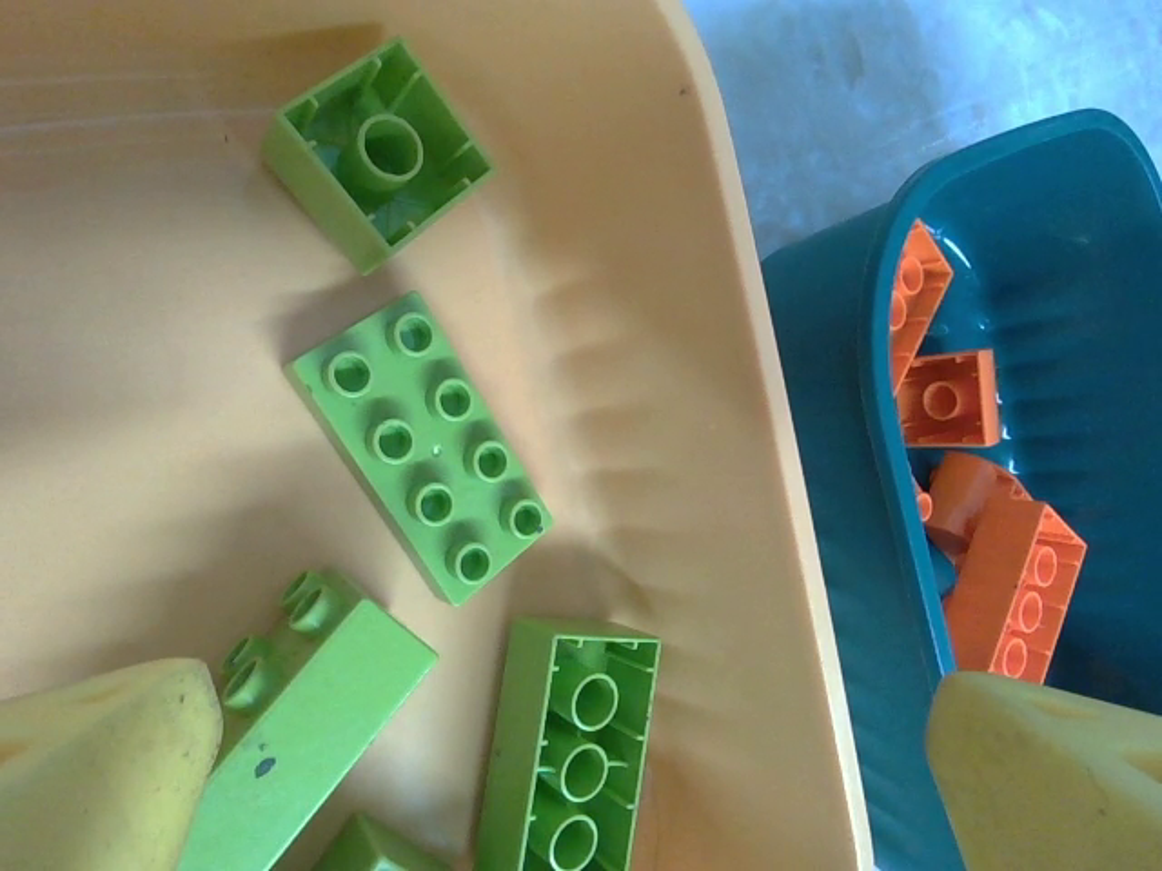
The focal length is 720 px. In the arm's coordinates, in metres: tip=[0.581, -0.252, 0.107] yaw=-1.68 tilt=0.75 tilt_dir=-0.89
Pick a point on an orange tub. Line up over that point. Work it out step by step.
Orange tub: at (600, 236)
Spot straight below the gripper: (440, 637)
Gap right in the picture ≈ 0.035 m
Gap up in the picture ≈ 0.081 m
Picture right, in the arm's axes = (cos(yaw), sin(yaw)) = (cos(-1.68), sin(-1.68)) = (-0.109, -0.994)
Picture up, in the arm's axes = (-sin(yaw), cos(yaw)) = (0.994, -0.109)
Move = gap right × picture right + gap up × picture up = 0.035 × (-0.109, -0.994) + 0.081 × (0.994, -0.109) = (0.077, -0.044) m
Target = tip + move = (0.581, -0.252) + (0.077, -0.044) = (0.658, -0.296) m
Length of the move = √(0.077² + (-0.044)²) = 0.089 m
Lined up before moving (within 0.02 m)? 0.089 ≥ 0.02, so no
